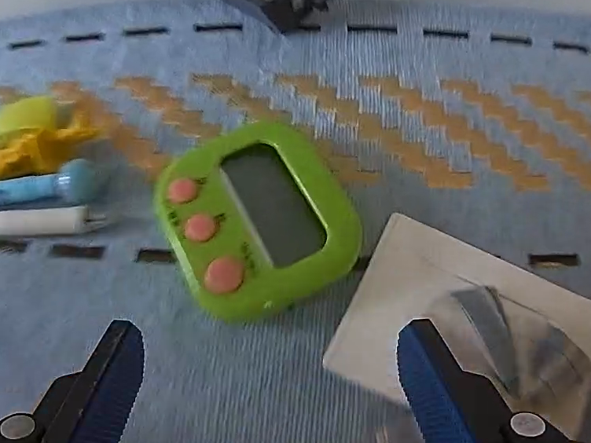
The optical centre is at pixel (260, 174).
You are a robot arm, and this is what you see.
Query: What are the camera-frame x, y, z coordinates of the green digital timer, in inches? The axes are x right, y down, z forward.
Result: (-0.1, 0.3, 6.8)
